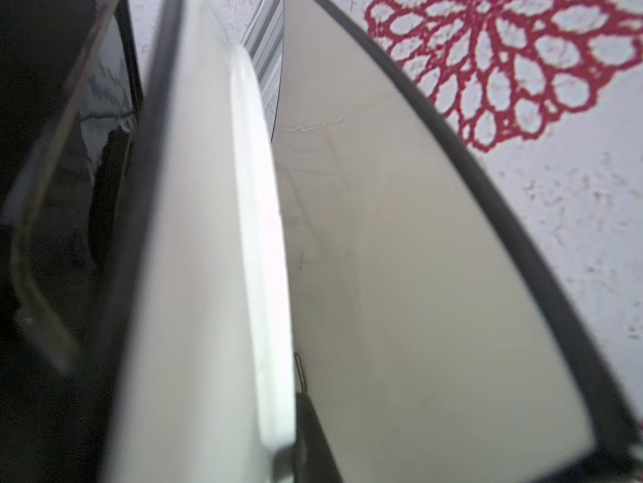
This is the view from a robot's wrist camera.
which one closer to camera, point (439, 29) or point (600, 134)? Point (600, 134).
What is the distance between the camera and point (623, 91)? A rough figure will do. 25 centimetres.
How far does point (256, 458) lie from the point of view of this shot? A rough figure will do. 7 centimetres.
Compare the depth of point (297, 461) and point (623, 108); which is closer to the camera? Point (297, 461).
